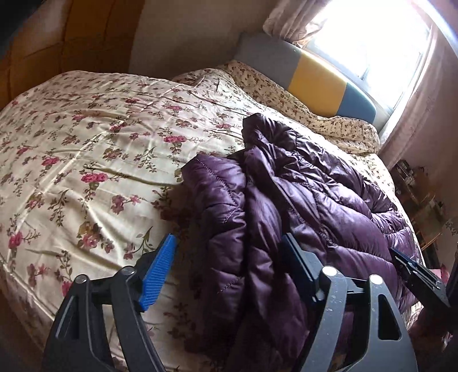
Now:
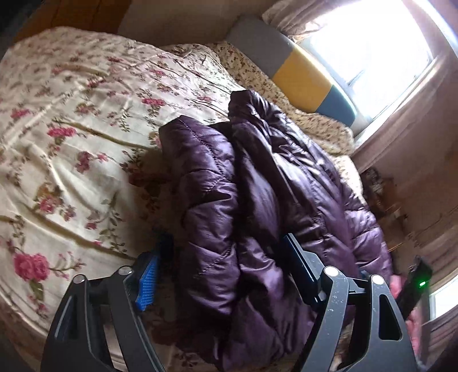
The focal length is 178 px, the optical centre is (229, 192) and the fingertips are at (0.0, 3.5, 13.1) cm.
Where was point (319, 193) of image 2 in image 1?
[324, 205]
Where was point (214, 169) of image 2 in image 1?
[229, 202]
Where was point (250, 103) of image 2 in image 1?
[256, 128]
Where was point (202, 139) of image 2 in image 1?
[218, 175]
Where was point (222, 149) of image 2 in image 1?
[236, 182]
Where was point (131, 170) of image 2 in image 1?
[162, 207]
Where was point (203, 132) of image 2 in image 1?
[219, 168]
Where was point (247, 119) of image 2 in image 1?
[256, 144]
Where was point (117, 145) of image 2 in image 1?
[146, 186]
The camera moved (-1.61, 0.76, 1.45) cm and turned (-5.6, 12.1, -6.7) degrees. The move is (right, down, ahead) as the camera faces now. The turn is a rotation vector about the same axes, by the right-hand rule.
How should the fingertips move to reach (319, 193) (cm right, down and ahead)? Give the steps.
Same point in image 1: (324, 205)
Lens distortion: too large to triangulate
Depth ≈ 14.6 cm
Right of the camera ≈ 8.1 cm
Down from the camera ≈ 0.1 cm
Offset = (right, down, depth) - fingertips = (8.1, 0.1, 14.6) - (0.0, 3.5, 13.1) = (8.1, -3.4, 1.5) cm
Would the fingertips close on that exact spot? no
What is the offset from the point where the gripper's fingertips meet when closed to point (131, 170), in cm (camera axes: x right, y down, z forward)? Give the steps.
Same point in image 1: (162, 207)
Lens distortion: too large to triangulate
Depth ≈ 12.5 cm
Right of the camera ≈ -7.7 cm
Down from the camera ≈ -1.8 cm
Offset = (right, down, depth) - fingertips = (-7.7, -1.8, 12.5) - (0.0, 3.5, 13.1) = (-7.7, -5.3, -0.6) cm
Would the fingertips close on that exact spot? no
